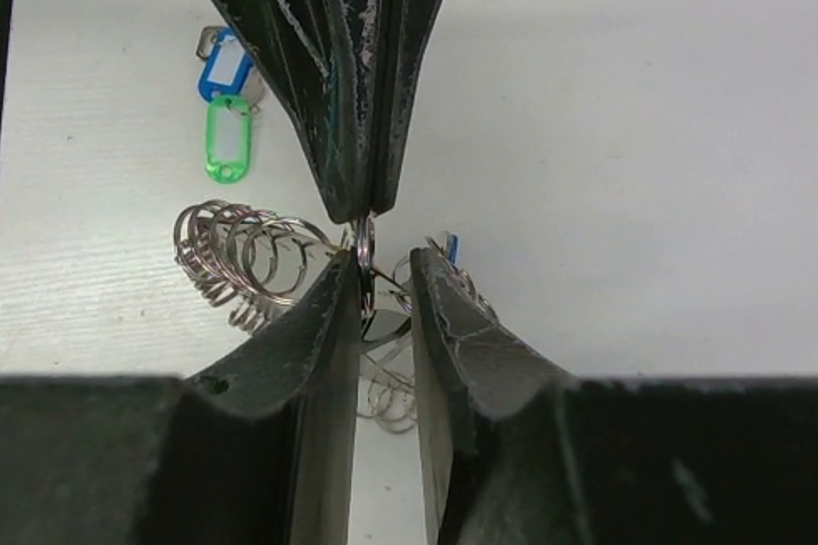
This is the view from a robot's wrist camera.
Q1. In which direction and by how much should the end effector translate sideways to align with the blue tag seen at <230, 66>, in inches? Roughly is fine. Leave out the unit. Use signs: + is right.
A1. -3

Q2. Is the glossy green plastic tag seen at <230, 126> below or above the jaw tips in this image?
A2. above

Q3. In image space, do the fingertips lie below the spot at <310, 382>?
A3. no

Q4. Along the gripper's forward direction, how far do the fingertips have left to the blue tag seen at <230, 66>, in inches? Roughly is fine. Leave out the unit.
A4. 8

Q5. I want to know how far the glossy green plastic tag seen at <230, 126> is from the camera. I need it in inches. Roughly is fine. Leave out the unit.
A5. 13

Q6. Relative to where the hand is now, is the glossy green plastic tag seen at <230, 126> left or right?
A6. left

